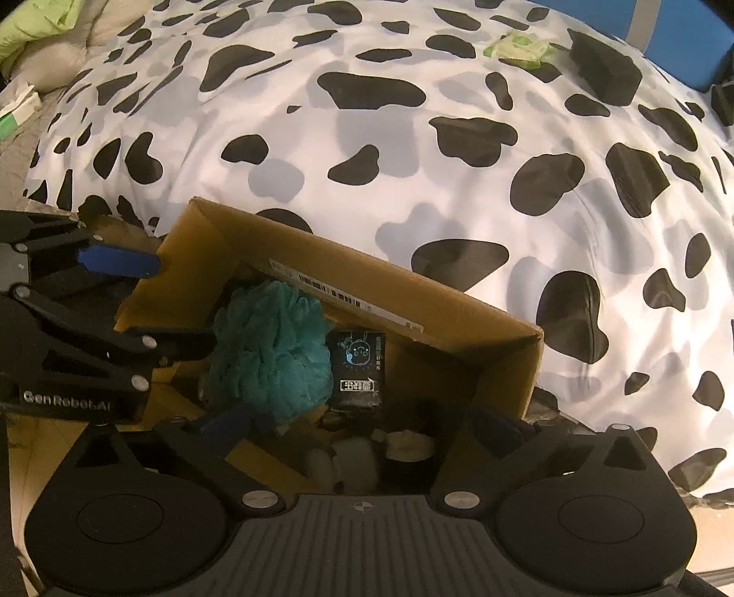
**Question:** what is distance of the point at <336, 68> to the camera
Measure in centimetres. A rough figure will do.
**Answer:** 29 cm

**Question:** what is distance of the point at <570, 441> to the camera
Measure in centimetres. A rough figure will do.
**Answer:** 7 cm

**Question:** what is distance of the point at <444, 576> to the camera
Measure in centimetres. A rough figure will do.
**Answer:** 4 cm

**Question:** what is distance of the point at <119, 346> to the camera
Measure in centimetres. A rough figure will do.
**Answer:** 11 cm

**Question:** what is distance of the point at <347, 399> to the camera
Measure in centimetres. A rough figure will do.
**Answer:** 30 cm

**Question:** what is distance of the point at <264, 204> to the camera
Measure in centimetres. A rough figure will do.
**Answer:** 26 cm

